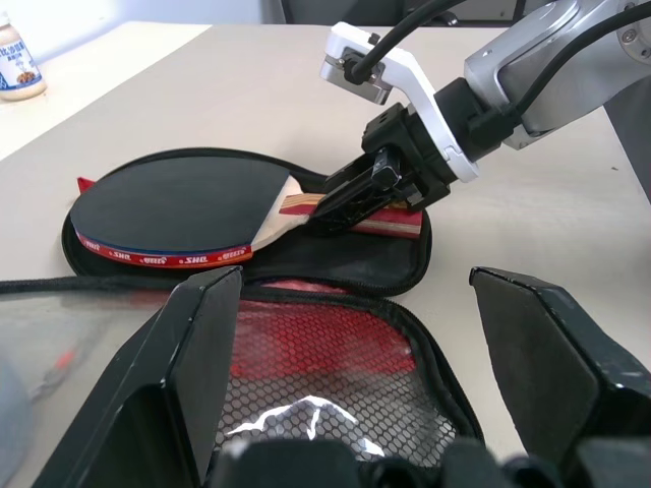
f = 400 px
Prompt: Where along the depth axis is the spot at (424,381), counting from the camera in centimetres?
Response: about 19.7 centimeters

Prompt: Where along the depth axis is the spot at (136,368), counting from the camera in centimetres?
Response: about 6.1 centimeters

Prompt: Where along the depth axis is the spot at (128,223), counting from the camera in centimetres?
Response: about 27.5 centimeters

Prompt: Where along the depth axis is the spot at (47,221), counting from the camera in centimetres?
Response: about 32.4 centimeters

Prompt: Where along the depth axis is the spot at (502,126), counting from the camera in centimetres?
Response: about 20.7 centimeters

Prompt: Where along the depth axis is the spot at (483,79), counting from the camera in centimetres?
Response: about 20.6 centimeters

Prompt: Please tell me the depth of the spot at (208,461) as seen from the camera. Give it in centimetres.
Response: about 7.1 centimeters

Prompt: What's the straight distance from the spot at (136,368) over to the spot at (128,223) in centimetres?
Response: about 24.2 centimeters

